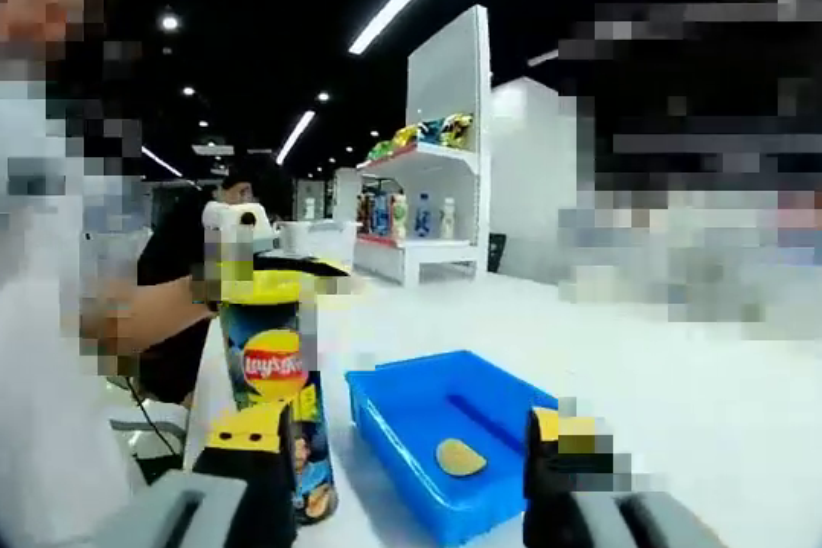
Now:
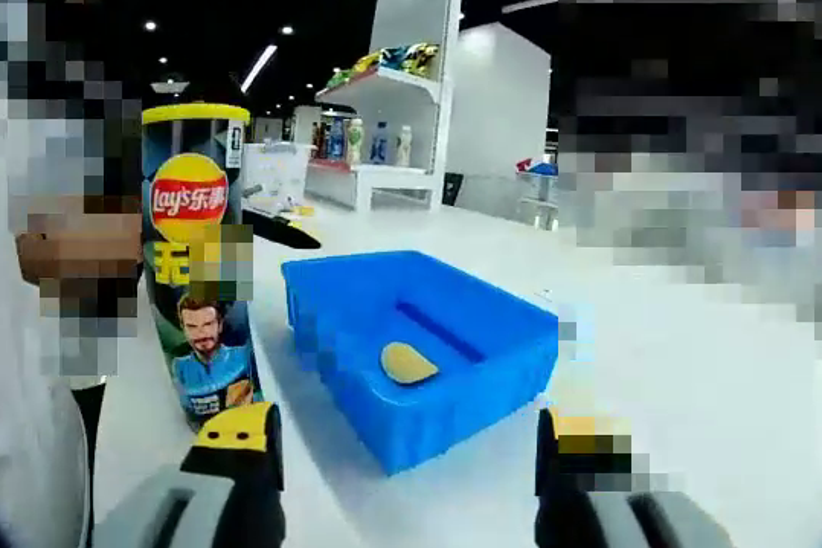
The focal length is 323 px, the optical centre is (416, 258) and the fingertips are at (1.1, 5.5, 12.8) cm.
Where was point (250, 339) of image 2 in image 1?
[329, 453]
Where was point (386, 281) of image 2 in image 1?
[439, 380]
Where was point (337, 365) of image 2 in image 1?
[399, 461]
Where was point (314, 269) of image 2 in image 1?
[375, 377]
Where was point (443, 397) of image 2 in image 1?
[492, 487]
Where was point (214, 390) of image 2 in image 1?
[301, 495]
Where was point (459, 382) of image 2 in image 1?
[506, 472]
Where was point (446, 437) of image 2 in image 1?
[491, 520]
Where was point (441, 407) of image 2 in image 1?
[490, 496]
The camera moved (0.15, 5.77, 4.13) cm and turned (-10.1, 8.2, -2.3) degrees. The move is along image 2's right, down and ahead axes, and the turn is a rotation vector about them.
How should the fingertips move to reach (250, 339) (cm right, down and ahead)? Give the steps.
Match in image 1: (329, 453)
Lens distortion: too large to triangulate
Depth by eye ≈ 17.9 cm
Right of the camera ≈ -10.4 cm
Down from the camera ≈ 5.1 cm
From the fingertips = (right, down, depth) - fingertips = (-10.4, 5.1, 17.9) - (1.1, 5.5, 12.8) = (-11.5, -0.4, 5.1) cm
Between the fingers? no
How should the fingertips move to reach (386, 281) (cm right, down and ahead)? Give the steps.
Match in image 1: (439, 380)
Lens distortion: too large to triangulate
Depth by eye ≈ 38.0 cm
Right of the camera = (x - centre x) * depth / focal length = (386 - 416) * 38.0 / 323 = -3.5 cm
Down from the camera = (y - centre y) * depth / focal length = (281 - 258) * 38.0 / 323 = 2.7 cm
From the fingertips = (right, down, depth) - fingertips = (-3.5, 2.7, 38.0) - (1.1, 5.5, 12.8) = (-4.6, -2.8, 25.2) cm
Between the fingers? no
